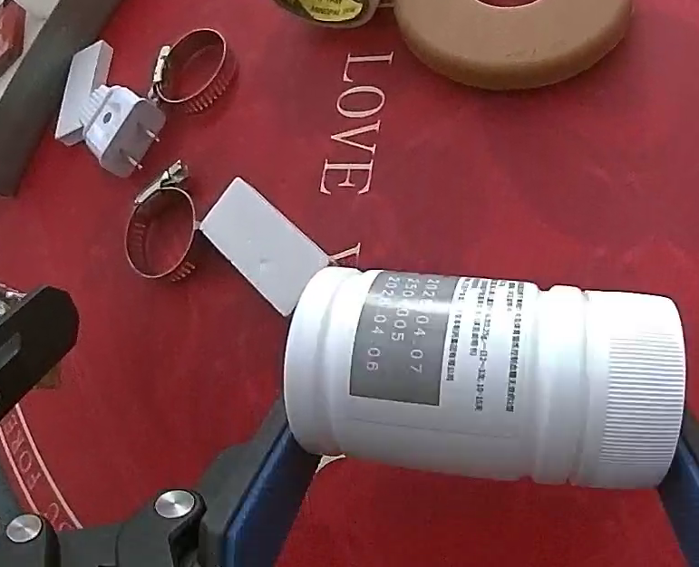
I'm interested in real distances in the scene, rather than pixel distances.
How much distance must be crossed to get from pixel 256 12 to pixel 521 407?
205 mm

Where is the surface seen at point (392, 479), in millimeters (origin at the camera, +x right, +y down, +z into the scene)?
(11, 59, 162)

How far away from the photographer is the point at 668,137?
0.149m

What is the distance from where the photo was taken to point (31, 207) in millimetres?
254

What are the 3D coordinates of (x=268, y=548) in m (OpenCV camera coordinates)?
(-0.016, 0.046, 0.090)

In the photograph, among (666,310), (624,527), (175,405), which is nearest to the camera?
(666,310)

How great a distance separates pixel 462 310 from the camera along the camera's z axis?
0.308 ft

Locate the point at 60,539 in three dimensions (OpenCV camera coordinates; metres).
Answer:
(-0.053, 0.044, 0.082)

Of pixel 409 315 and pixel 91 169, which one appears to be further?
pixel 91 169

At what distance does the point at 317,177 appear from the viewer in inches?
7.51

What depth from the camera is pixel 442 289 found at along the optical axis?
0.099 metres

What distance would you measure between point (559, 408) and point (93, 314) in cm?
19.8

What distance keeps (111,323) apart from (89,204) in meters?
0.058

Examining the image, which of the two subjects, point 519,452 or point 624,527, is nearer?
point 519,452

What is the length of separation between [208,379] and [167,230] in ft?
0.200

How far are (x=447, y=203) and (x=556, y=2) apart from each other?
75mm

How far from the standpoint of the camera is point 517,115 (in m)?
0.169

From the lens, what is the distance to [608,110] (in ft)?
0.518

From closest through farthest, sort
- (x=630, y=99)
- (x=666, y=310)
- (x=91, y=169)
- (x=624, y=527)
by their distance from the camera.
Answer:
(x=666, y=310) → (x=624, y=527) → (x=630, y=99) → (x=91, y=169)

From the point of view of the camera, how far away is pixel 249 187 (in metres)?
0.190

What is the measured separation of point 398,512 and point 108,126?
185 mm

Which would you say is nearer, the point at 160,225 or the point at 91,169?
the point at 160,225

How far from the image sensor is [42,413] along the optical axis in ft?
0.739
